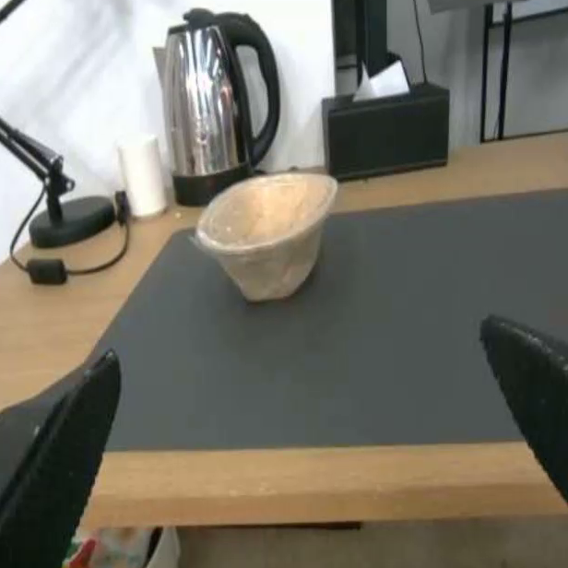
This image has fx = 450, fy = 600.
Input: Which is further off, the kettle or the bowl? Format: JSON
Output: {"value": "kettle"}
Input: Tell me how far into the scene the black tissue box sits, measured from the camera. Give it in mm. Roughly is fine. Format: JSON
Output: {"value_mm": 752}
Input: Not the pixel distance, the real one: how far is the bowl at [253, 226] from the kettle at [216, 152]? Give it in mm. Roughly is fine. Format: JSON
Output: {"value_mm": 247}
Input: What's the biggest dimension of the black tissue box? Give it in mm. Roughly is fine. Format: JSON
Output: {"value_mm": 205}
